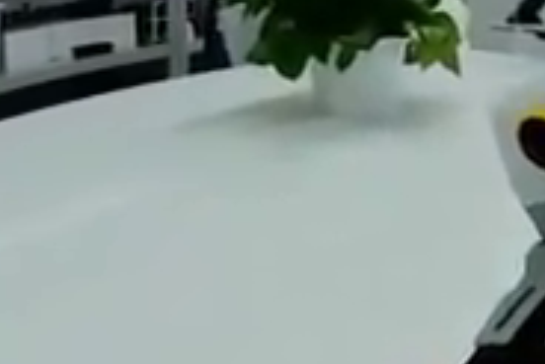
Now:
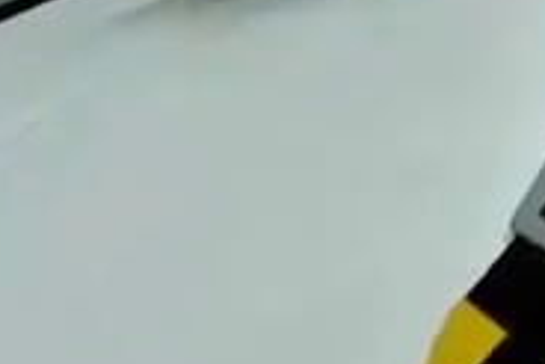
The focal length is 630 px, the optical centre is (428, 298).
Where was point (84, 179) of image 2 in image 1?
[169, 250]
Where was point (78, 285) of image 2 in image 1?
[162, 319]
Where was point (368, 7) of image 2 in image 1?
[404, 149]
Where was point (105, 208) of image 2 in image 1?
[183, 274]
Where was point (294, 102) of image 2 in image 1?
[330, 221]
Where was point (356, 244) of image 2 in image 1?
[351, 323]
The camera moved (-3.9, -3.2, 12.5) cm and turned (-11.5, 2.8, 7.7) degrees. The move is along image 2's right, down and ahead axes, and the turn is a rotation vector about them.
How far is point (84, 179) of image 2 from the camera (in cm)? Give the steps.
Match in image 1: (169, 250)
Lens distortion: too large to triangulate
Depth by eye ~ 31.6 cm
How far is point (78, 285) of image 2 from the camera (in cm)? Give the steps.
Match in image 1: (162, 319)
Lens distortion: too large to triangulate
Depth by eye ~ 23.9 cm
